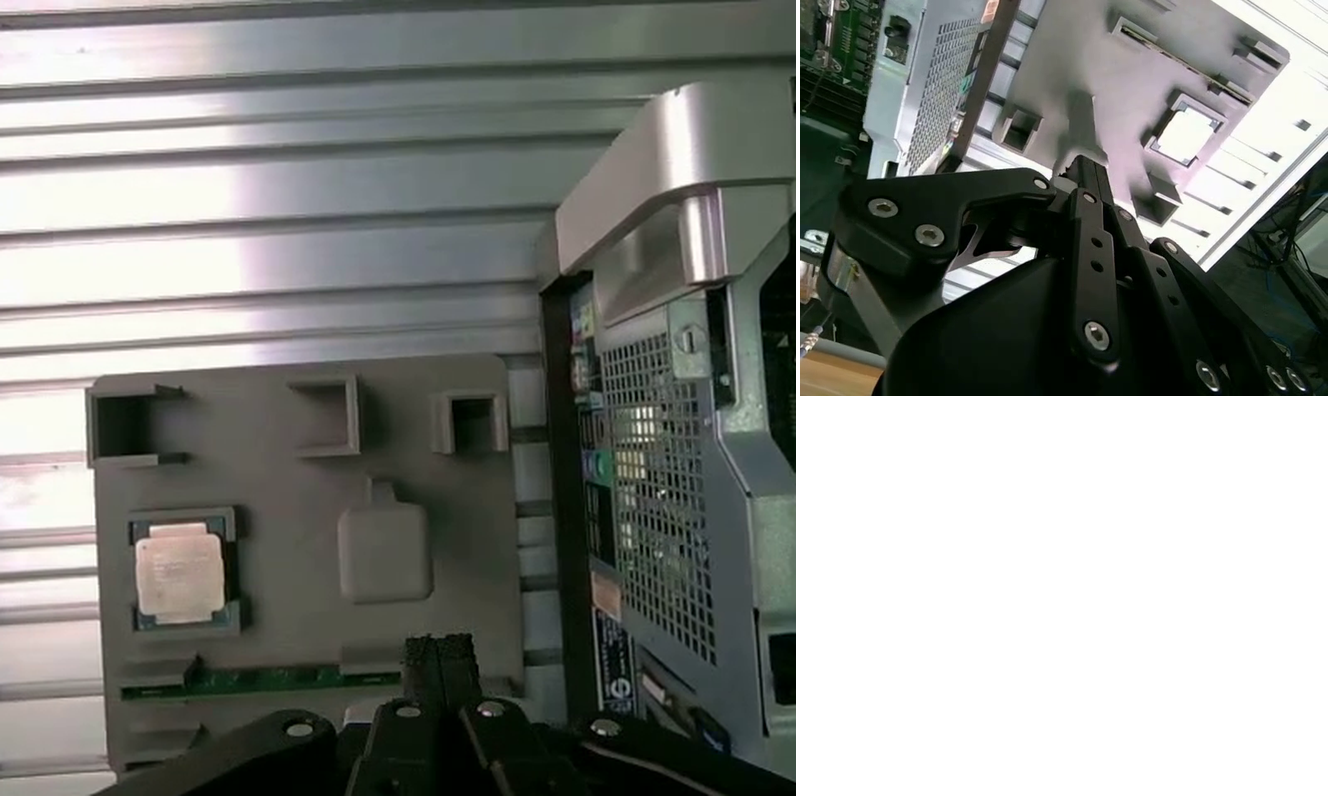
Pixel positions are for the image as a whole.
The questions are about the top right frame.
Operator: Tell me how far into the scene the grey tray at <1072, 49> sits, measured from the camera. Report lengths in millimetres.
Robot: 298 mm
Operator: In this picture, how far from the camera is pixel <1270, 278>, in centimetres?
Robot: 157.2 cm
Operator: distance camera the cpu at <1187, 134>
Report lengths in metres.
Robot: 0.319 m
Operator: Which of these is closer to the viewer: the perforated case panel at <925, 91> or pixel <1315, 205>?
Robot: the perforated case panel at <925, 91>
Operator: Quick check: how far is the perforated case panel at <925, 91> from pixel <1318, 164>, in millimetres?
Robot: 1369 mm
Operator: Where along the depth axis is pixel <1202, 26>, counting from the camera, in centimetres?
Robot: 28.3 cm
